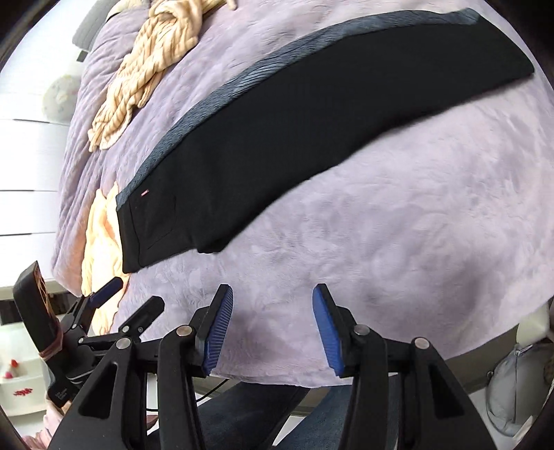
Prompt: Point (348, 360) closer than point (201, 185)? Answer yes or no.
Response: yes

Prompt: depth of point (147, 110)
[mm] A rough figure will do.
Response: 309 millimetres

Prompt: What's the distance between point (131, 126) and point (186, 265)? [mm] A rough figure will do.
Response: 371 millimetres

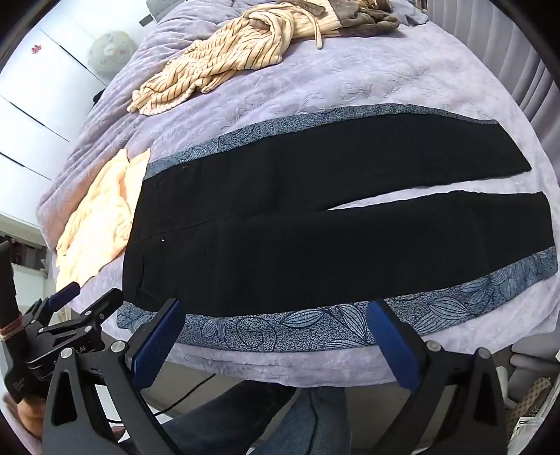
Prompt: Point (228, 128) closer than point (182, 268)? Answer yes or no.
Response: no

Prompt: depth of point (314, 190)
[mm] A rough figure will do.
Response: 289 millimetres

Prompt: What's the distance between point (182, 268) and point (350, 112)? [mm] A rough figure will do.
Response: 373 millimetres

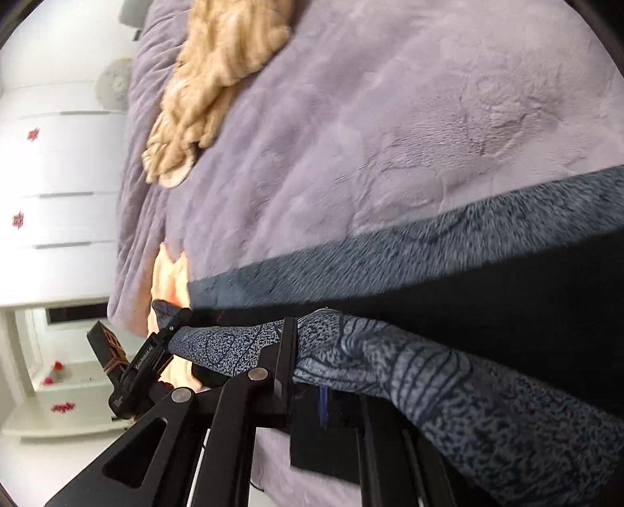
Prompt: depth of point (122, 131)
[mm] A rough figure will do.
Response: 1353 millimetres

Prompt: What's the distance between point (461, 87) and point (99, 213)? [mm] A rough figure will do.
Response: 1958 millimetres

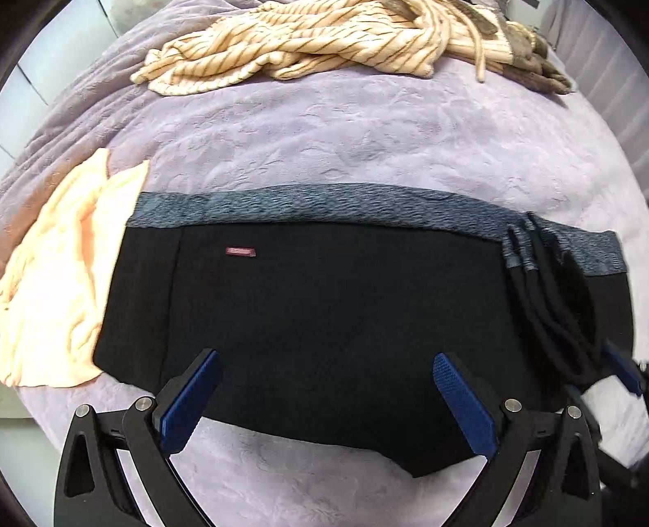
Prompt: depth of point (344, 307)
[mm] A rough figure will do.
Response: 187 millimetres

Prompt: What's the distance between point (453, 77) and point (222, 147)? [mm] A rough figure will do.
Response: 366 millimetres

